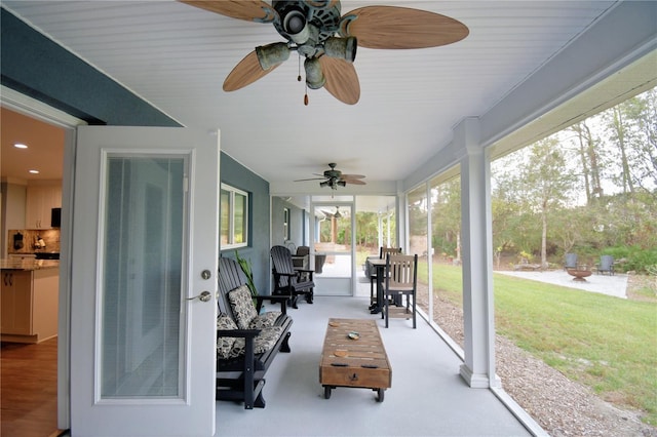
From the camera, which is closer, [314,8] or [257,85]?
[314,8]

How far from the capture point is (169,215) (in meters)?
1.97

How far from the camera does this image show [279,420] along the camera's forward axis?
6.85 ft

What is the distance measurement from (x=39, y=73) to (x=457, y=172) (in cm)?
379

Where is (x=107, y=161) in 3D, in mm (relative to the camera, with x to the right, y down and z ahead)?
(-1487, -383, 1921)

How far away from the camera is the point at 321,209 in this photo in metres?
6.45

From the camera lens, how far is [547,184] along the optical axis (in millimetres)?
2078

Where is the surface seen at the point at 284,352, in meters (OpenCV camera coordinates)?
(-0.49, 1.51, 3.21)

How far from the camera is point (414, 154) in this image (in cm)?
393

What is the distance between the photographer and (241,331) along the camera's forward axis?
216 cm

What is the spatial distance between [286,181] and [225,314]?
366 cm

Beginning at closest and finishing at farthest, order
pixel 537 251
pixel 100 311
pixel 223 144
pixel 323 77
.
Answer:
pixel 323 77, pixel 100 311, pixel 537 251, pixel 223 144

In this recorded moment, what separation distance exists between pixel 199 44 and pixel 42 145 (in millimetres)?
3187

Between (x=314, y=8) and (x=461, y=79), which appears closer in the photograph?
(x=314, y=8)

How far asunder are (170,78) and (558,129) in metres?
2.70

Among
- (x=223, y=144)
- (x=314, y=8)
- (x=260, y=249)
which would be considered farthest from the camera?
(x=260, y=249)

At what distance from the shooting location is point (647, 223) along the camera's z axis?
1.40 meters

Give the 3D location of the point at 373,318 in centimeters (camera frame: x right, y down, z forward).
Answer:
(70, 156, 446)

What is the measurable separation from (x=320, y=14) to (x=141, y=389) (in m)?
2.42

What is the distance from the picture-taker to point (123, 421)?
1.86 meters

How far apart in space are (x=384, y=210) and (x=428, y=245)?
13.9 ft

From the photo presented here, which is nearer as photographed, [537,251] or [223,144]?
[537,251]

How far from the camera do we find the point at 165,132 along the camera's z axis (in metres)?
1.92
